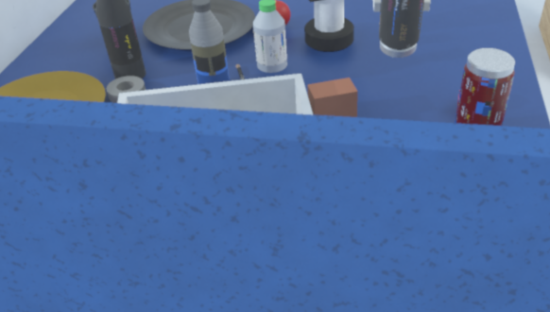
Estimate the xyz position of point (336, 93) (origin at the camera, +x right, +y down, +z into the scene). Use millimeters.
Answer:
(103, -105, 960)

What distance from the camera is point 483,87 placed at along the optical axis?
2.753 ft

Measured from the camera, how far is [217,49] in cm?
101.6

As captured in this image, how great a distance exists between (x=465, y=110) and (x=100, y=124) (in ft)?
2.362

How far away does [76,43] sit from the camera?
126.3cm

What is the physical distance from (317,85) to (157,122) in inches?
28.78

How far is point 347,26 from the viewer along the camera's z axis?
1.179 metres

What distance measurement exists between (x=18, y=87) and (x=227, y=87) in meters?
0.430

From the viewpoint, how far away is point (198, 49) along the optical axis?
1.012 meters

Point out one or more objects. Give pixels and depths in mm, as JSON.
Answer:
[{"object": "jar", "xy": [402, 3], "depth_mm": 795}, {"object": "plate", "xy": [180, 15], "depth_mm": 1329}, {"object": "block", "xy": [334, 97], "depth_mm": 958}]

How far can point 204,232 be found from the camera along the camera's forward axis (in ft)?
0.989

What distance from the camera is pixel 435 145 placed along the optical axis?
0.796ft

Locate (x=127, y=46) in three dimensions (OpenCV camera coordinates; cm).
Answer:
(-27.0, -20.0, 108.2)

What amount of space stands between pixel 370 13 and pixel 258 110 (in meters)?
0.456

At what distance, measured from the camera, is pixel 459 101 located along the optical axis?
894mm
